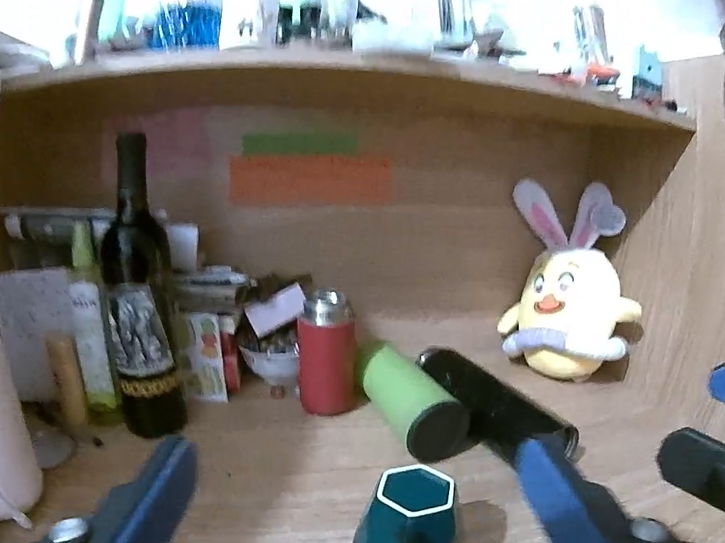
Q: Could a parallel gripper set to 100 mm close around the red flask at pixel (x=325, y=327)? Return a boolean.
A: true
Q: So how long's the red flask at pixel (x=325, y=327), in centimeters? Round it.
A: about 13 cm
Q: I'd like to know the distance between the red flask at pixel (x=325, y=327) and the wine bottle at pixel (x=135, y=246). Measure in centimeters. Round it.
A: about 20 cm
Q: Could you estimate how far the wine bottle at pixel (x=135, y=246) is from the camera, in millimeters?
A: about 350 mm
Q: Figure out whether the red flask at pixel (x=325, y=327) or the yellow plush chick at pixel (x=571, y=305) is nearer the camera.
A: the red flask
